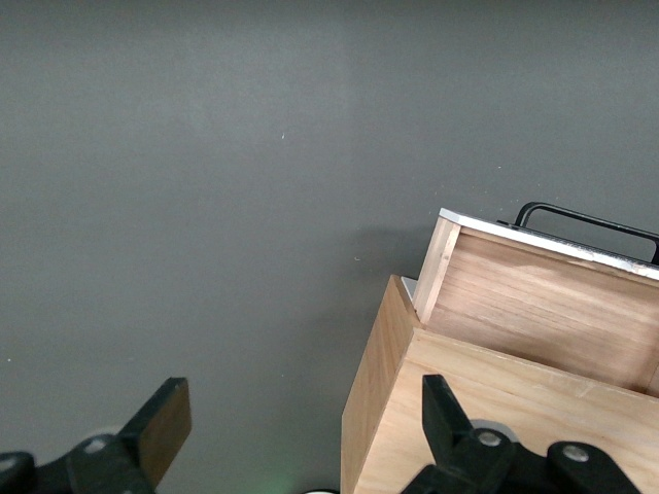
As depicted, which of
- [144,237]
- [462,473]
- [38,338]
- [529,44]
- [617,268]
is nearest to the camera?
[462,473]

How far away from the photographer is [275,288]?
0.602 m

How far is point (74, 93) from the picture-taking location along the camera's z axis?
1.796ft

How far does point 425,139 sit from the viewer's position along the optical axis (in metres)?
0.549

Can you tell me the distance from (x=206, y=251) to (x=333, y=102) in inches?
11.07

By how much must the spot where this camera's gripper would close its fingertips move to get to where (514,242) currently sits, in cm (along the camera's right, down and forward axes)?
(19.5, -7.1, 24.0)

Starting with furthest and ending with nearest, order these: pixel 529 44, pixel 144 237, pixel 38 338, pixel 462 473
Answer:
pixel 38 338
pixel 144 237
pixel 529 44
pixel 462 473

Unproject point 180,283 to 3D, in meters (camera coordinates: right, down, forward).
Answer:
(-0.231, 0.049, 0.604)

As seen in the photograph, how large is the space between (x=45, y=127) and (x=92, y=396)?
42.6cm

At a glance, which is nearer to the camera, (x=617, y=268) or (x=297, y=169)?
(x=617, y=268)

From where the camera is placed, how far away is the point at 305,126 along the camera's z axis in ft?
1.803

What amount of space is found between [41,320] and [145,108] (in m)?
0.374

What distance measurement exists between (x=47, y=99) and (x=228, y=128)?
0.835 ft

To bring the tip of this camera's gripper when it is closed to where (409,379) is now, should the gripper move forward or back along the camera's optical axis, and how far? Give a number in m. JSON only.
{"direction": "forward", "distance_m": 0.237}

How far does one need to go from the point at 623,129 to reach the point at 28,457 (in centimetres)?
68.2

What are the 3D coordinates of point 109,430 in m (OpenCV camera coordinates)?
(-0.375, 0.301, 0.664)

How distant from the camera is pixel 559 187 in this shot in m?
0.559

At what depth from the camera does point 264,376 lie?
0.635 m

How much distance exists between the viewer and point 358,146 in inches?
21.80

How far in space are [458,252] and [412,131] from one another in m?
0.197

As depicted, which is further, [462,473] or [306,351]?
[306,351]

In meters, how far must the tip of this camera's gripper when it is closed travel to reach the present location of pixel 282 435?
0.555

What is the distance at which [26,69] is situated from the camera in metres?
0.543

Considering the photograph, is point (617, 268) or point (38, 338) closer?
point (617, 268)

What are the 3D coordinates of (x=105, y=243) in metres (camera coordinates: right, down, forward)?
(-0.340, -0.012, 0.594)

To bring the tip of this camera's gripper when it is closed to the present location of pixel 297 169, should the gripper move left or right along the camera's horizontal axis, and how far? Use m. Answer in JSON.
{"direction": "left", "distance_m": 0.040}

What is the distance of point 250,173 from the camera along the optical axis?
0.565 m
